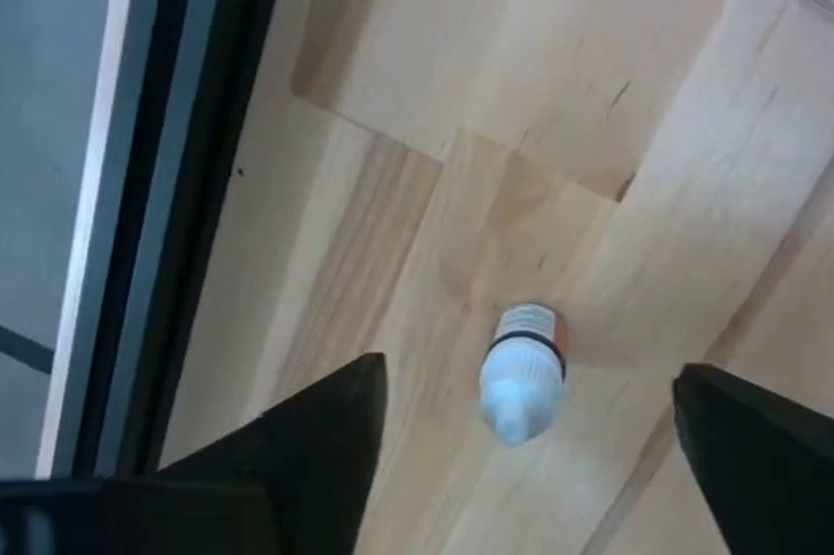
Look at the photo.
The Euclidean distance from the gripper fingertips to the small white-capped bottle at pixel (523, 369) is 7 mm.
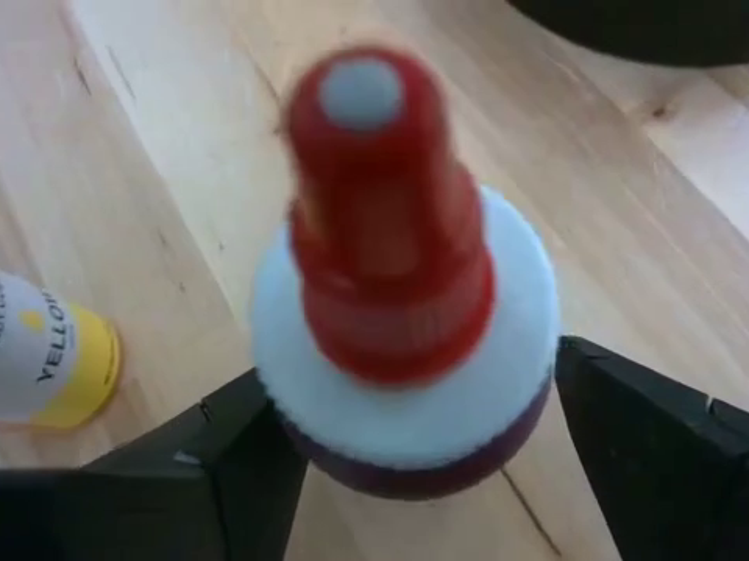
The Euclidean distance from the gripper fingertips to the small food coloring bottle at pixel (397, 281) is 60 mm.
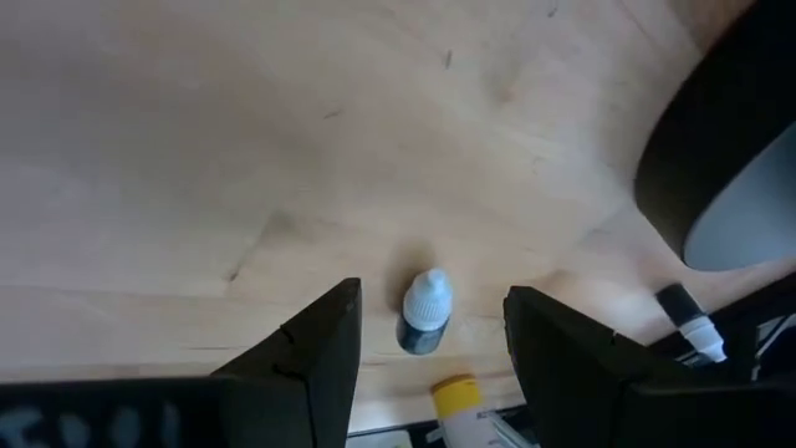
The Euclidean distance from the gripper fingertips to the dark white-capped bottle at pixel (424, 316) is 37 mm.
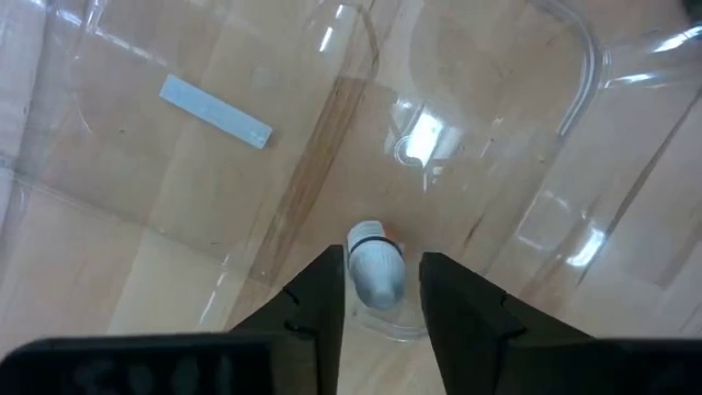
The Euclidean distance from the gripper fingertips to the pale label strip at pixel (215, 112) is 82 mm.
